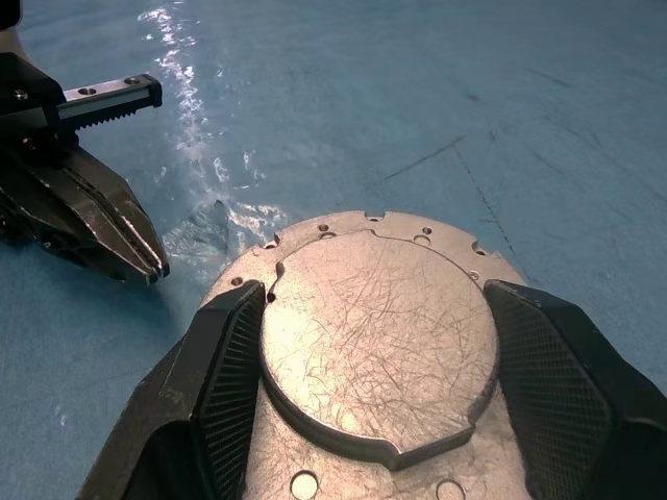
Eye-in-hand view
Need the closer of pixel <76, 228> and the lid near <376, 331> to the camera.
The lid near <376, 331>.
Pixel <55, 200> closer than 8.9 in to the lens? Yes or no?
Yes.
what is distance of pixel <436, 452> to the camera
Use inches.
About 3.2 in.
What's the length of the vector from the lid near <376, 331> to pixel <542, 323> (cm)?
About 3.4 cm.
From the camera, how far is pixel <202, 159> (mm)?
About 215 mm.
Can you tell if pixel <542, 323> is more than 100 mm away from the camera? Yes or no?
No.
